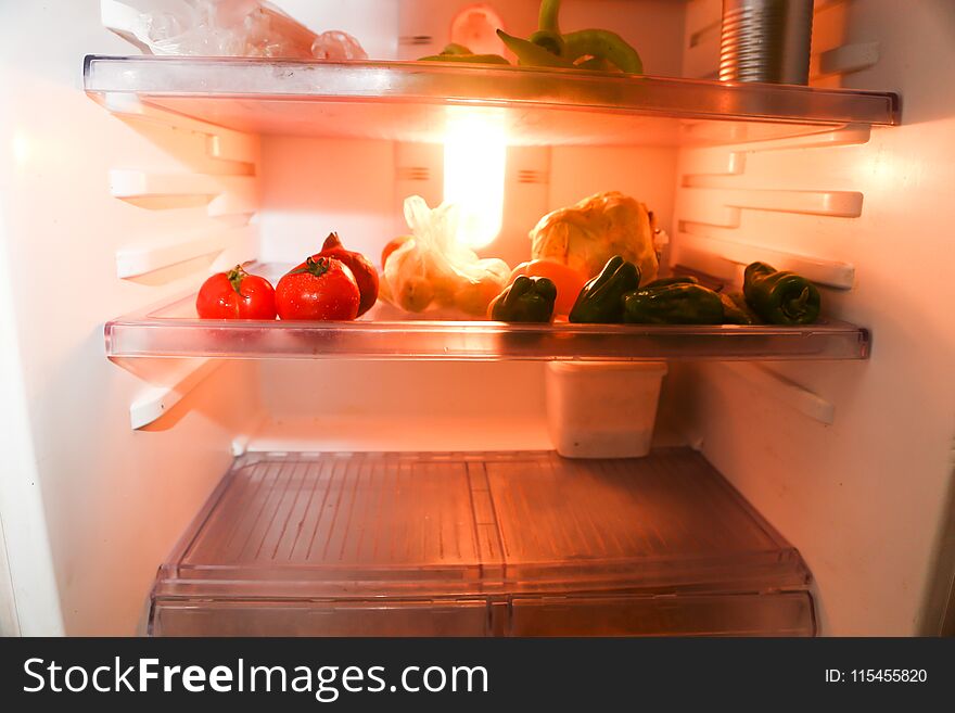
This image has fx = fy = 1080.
**Question:** I need the width of the red tomato at (x=318, y=291). (in cm) Round it. Format: JSON
**Answer:** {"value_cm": 6}

**Question:** How much is the width of the white plastic container at (x=602, y=407)? (in cm) Round it. Format: JSON
**Answer:** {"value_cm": 11}

**Question:** Compute the depth of the upper glass shelf at (x=507, y=88) in camera coordinates. (in cm) Round it. Format: JSON
**Answer:** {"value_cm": 73}

**Question:** Compute the real length of the upper glass shelf at (x=507, y=88). (in cm) Round it. Format: JSON
**Answer:** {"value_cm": 56}

**Question:** Identify whichever of the white plastic container at (x=602, y=407) and the green bell pepper at (x=673, y=305) lies farther from the camera. Format: JSON
**Answer:** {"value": "white plastic container"}

**Question:** what depth is the red tomato at (x=318, y=291) at
(in cm) Round it. Format: JSON
**Answer:** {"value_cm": 78}

